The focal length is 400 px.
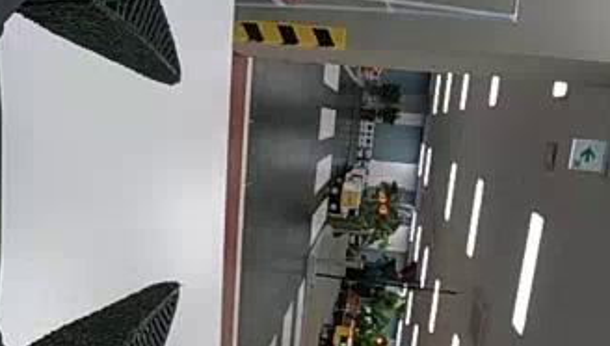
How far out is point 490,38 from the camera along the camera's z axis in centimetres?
194.1

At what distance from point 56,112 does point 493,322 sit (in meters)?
5.691

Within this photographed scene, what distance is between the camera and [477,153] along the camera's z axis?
22.184 ft

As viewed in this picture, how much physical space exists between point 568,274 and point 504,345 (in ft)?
5.703

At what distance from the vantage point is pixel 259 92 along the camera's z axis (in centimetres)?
346.1

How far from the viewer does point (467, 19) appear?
1.956m

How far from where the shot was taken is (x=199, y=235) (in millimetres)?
591

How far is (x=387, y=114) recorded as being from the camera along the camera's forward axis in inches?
471.75

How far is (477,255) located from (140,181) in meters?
6.440

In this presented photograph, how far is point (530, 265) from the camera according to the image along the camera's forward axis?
392.9cm

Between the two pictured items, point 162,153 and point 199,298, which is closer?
point 162,153

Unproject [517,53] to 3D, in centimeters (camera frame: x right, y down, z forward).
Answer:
(105.6, -59.6, 191.9)

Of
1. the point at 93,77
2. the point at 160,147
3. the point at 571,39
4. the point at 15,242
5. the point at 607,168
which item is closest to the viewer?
the point at 15,242

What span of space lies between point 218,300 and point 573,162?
2985 millimetres

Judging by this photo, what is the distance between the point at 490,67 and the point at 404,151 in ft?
32.308

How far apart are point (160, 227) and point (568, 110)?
4.049 m

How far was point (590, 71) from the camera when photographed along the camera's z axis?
210.6cm

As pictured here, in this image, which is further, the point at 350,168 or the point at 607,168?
the point at 350,168

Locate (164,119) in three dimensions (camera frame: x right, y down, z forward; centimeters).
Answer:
(-15.6, -5.9, 46.8)

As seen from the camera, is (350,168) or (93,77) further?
(350,168)

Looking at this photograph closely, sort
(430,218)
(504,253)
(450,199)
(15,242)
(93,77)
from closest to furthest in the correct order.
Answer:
(15,242) < (93,77) < (504,253) < (450,199) < (430,218)

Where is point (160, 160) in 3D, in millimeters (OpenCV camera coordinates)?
(-161, -13, 470)

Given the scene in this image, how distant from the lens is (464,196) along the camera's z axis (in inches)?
288.34
